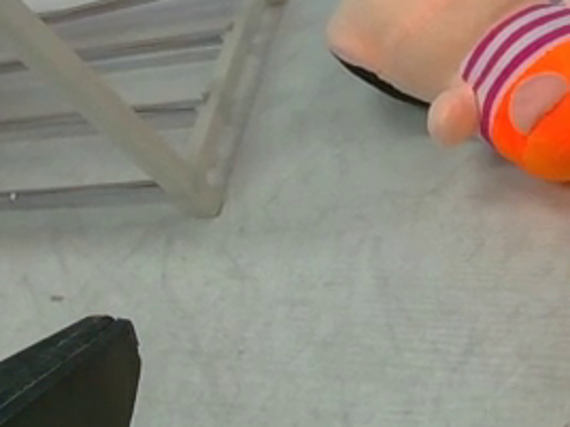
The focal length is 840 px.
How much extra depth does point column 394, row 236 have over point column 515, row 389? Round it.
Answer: Roughly 3 inches
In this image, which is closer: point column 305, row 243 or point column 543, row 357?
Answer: Point column 543, row 357
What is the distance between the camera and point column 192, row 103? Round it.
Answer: Roughly 22 inches
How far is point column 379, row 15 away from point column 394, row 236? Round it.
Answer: Roughly 4 inches
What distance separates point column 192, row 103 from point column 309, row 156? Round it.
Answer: Roughly 4 inches
